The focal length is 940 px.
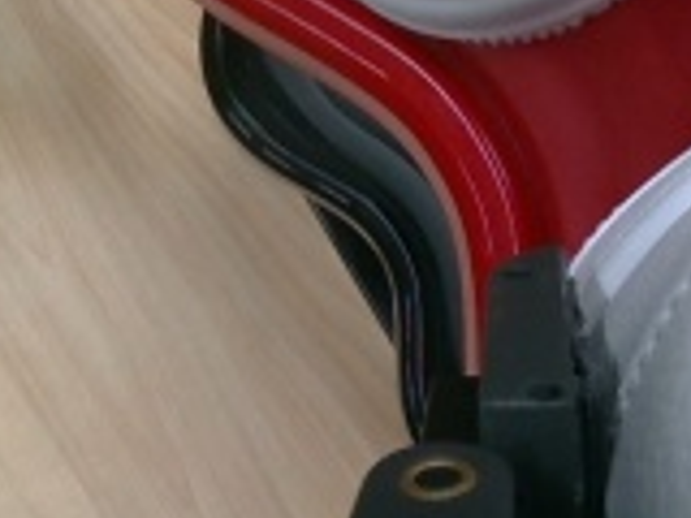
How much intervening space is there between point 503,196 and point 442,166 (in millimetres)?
14

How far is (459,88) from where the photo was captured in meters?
0.194

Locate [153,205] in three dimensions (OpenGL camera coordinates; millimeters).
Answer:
(-93, 27, -504)

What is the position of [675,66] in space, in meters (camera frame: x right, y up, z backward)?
(0.069, 0.040, -0.187)

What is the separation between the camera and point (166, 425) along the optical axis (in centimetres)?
49.8

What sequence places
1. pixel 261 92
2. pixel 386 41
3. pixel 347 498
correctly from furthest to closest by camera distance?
1. pixel 347 498
2. pixel 261 92
3. pixel 386 41

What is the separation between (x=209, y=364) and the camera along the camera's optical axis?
1.639 ft

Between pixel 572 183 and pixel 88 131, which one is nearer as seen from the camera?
pixel 572 183

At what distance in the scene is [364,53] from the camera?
0.195m

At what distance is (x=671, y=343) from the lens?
76 millimetres

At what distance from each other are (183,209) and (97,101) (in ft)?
0.225

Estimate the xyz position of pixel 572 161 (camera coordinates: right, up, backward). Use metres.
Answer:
(0.048, 0.021, -0.195)

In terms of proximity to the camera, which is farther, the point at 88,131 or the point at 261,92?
the point at 88,131

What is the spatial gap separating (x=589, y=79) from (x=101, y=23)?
14.51 inches

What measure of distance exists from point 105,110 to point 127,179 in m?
0.037

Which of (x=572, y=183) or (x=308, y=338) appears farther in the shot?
(x=308, y=338)

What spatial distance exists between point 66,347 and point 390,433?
165 mm

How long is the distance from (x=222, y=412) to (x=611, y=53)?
350 mm

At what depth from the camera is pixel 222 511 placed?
0.496 meters

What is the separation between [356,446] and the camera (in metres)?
0.497

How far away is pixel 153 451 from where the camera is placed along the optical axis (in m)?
0.498

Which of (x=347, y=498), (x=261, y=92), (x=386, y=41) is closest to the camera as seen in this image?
(x=386, y=41)

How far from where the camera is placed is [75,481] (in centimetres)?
49.7
